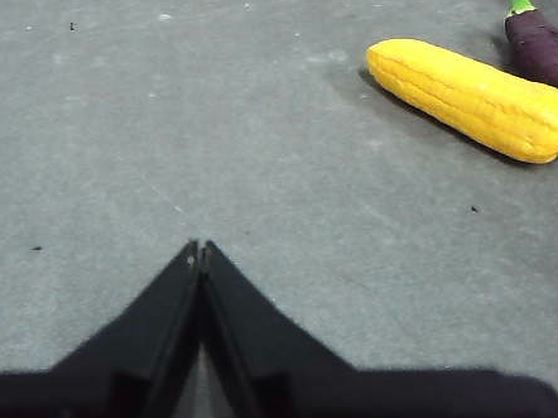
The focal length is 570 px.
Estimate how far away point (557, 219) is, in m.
0.28
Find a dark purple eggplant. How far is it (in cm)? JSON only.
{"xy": [548, 58], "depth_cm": 35.6}
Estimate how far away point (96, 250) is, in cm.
27.1
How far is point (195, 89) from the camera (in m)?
0.39
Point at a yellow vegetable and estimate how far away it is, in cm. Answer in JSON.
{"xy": [525, 119], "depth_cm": 30.3}
